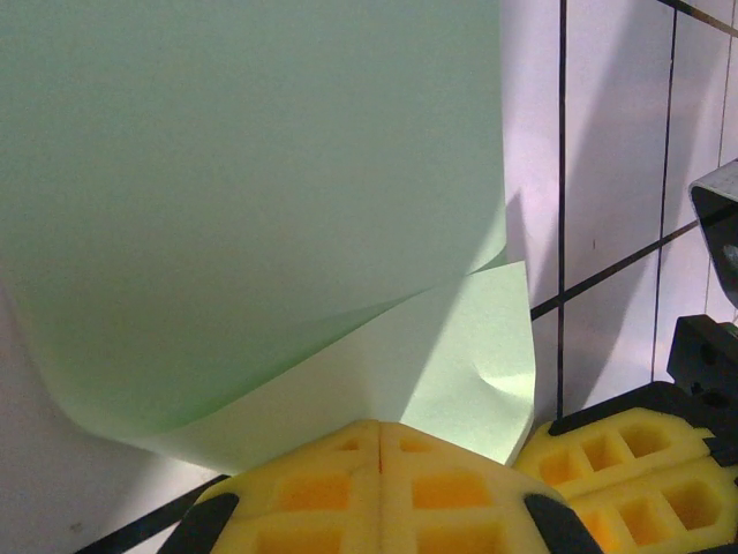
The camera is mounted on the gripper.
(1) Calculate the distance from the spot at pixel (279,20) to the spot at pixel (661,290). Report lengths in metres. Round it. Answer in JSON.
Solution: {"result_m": 0.22}
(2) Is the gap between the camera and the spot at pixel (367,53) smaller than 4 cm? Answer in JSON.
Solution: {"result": false}
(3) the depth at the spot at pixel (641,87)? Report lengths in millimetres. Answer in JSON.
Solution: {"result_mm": 172}
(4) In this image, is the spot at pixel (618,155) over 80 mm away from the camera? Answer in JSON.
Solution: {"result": true}
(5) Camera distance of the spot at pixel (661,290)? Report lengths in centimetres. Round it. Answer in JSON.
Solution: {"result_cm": 22}
